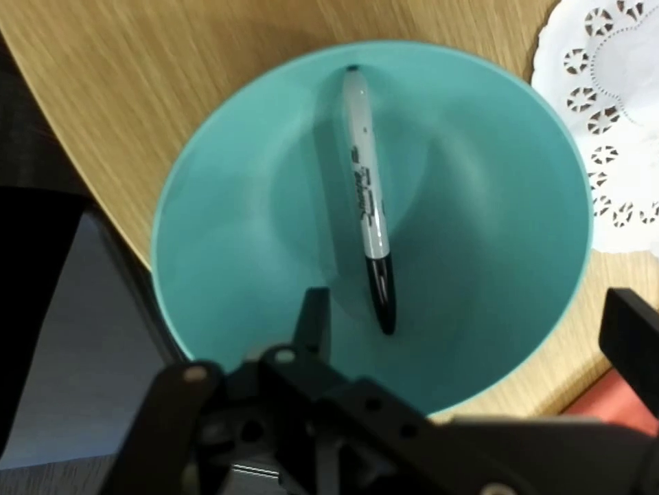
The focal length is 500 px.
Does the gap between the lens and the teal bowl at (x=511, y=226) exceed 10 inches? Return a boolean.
False

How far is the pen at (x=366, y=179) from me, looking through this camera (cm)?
21 centimetres.

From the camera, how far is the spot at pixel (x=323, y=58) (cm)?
15 centimetres from the camera.

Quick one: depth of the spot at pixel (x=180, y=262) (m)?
It's about 0.20 metres away.

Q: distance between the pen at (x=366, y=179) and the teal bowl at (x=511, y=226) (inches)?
About 3 inches, straight-line.

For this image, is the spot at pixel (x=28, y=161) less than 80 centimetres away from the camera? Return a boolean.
False

